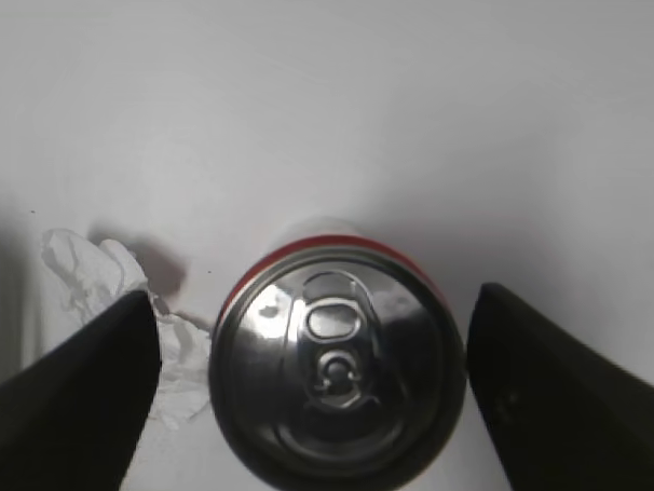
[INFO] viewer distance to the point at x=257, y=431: 0.113 meters.
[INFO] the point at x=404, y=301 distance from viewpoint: 0.111 meters.
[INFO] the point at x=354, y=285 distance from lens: 0.111 meters.
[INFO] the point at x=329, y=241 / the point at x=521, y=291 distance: 0.168 meters.
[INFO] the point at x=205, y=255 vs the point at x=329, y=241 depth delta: 0.136 meters.
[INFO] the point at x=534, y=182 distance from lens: 0.248 meters.
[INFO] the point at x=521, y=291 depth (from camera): 0.253 meters.
